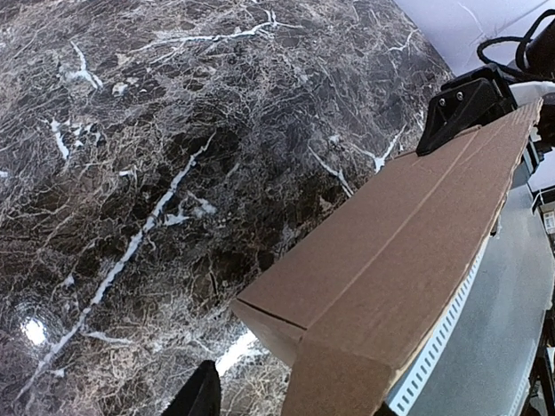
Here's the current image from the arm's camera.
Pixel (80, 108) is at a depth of 21.4 centimetres.
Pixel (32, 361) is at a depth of 15.2 centimetres.
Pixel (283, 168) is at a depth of 28.6 centimetres.
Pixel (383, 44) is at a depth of 44.1 centimetres.
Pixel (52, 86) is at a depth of 20.5 centimetres.
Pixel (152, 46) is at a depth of 25.8 centimetres.
